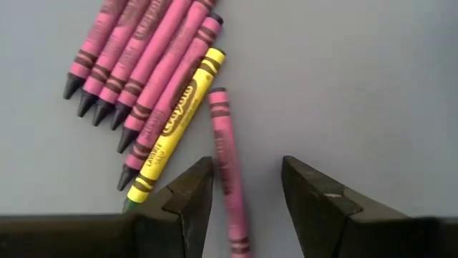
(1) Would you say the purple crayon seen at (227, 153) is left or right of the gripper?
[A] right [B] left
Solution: [B] left
